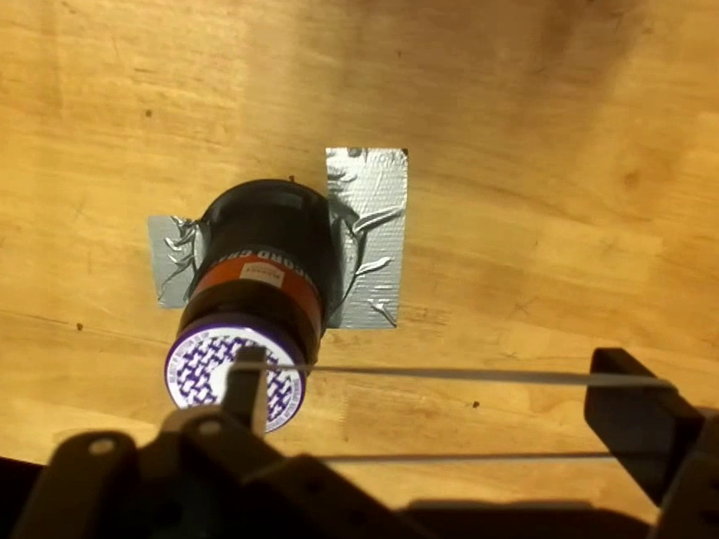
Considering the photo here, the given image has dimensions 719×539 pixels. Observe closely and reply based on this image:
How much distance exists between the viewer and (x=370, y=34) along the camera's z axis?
0.337 m

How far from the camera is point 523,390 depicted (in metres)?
0.444

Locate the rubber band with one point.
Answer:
[526,377]

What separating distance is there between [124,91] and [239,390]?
28.1 cm

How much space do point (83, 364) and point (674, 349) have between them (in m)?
0.420

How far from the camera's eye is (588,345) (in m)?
0.427

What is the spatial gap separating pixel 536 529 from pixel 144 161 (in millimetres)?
339

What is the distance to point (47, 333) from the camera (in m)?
0.429

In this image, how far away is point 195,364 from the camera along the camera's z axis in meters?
0.274

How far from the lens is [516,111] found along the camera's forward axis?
0.355 m

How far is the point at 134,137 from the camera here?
363 millimetres

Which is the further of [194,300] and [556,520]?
[194,300]

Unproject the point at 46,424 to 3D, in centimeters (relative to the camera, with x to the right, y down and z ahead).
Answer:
(-25.2, 12.5, 46.9)

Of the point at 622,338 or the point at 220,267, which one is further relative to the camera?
the point at 622,338

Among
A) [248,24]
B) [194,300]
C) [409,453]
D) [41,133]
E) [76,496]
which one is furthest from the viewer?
[409,453]

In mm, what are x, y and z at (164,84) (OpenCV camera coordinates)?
(-114, -108, 349)

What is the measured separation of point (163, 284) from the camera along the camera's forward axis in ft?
1.340

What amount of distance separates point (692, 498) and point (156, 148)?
0.343m
